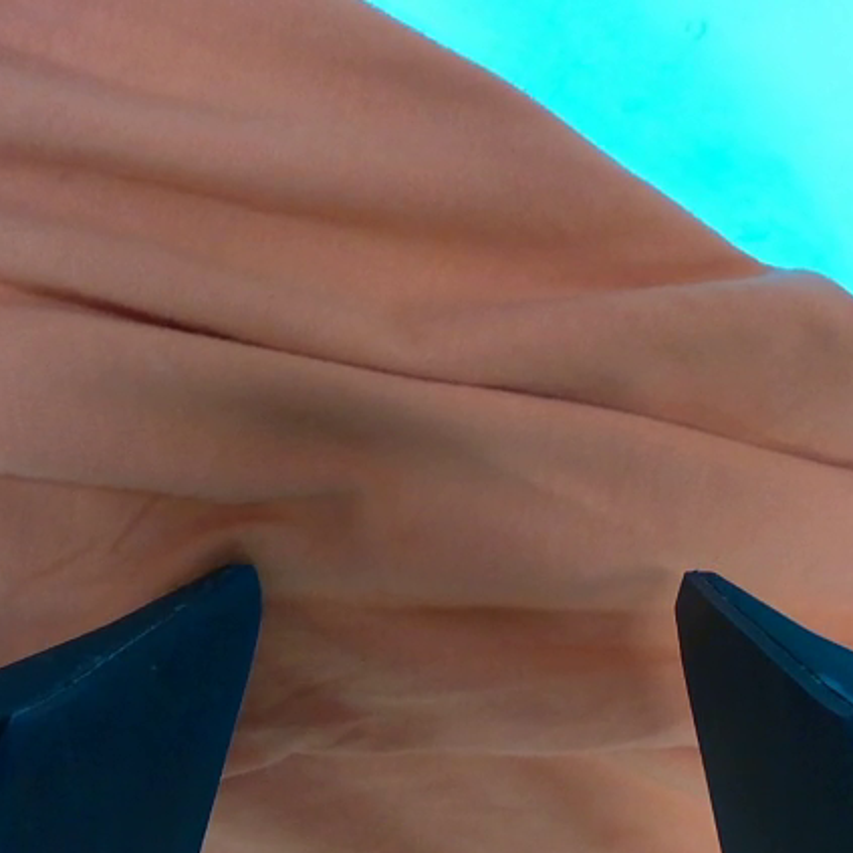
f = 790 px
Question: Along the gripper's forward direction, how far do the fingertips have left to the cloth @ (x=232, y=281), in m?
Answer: 0.031 m from the fingertips.

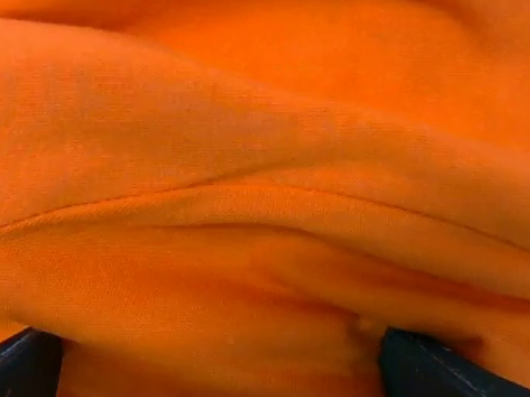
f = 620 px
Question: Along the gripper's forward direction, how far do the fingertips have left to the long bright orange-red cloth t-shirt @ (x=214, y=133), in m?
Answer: 0.011 m from the fingertips.

